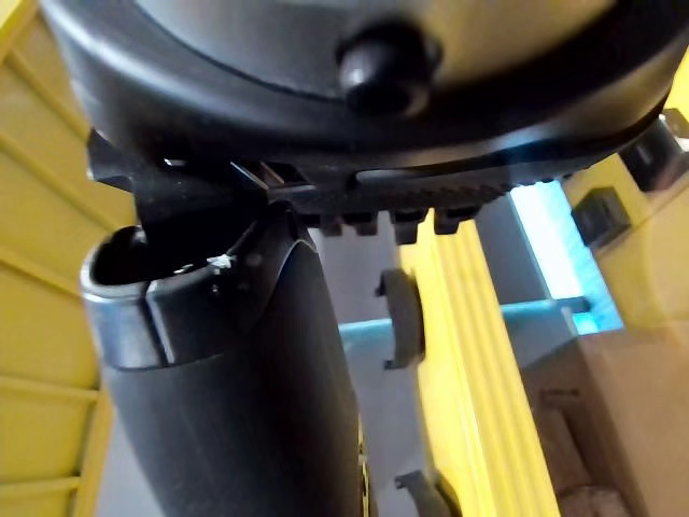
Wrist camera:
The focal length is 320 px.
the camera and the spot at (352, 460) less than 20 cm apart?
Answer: yes
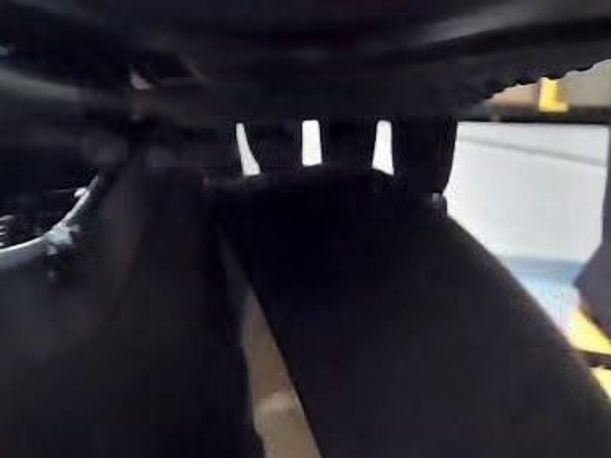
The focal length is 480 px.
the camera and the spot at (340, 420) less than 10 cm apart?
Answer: yes
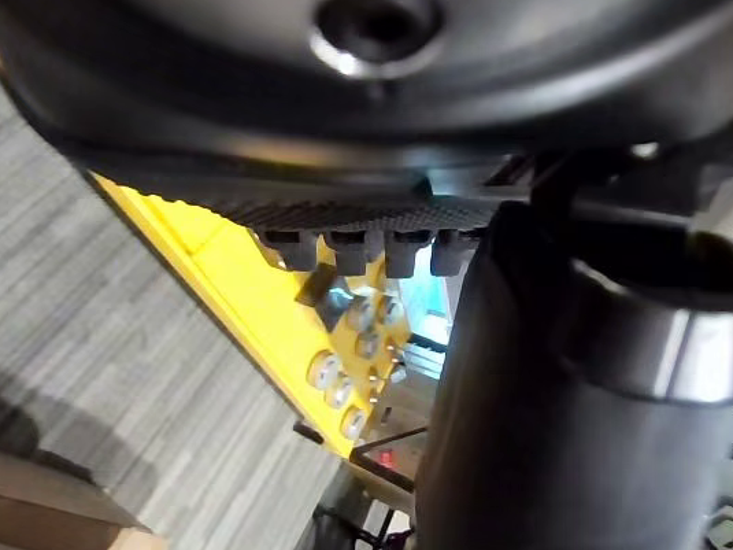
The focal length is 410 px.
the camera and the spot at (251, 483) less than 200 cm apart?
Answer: yes
